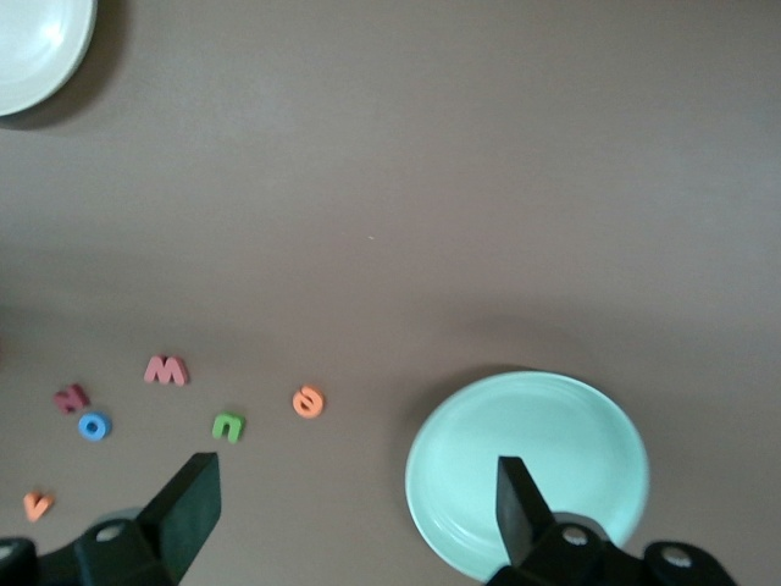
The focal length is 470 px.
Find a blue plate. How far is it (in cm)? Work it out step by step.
Location: (579, 444)
Endpoints: (408, 499), (639, 439)
Size in pixels = √((639 − 408)² + (499 − 439)²) = 239 px
True size ≈ 19.8 cm
Depth = focal length × true size ÷ size in pixels = 470 × 19.8 ÷ 239 = 38.9 cm
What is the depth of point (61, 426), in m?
0.434
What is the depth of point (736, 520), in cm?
41.6
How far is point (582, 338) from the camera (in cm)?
39.3
